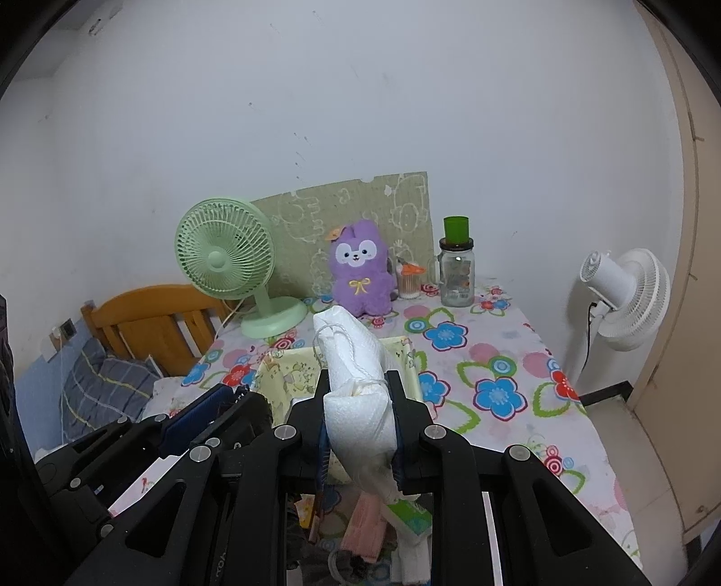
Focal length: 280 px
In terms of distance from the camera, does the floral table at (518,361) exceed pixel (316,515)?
Yes
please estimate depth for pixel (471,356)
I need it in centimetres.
42.8
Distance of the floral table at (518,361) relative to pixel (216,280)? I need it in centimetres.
56.3
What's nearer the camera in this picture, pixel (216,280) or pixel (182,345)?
pixel (216,280)
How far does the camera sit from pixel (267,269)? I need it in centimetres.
51.5
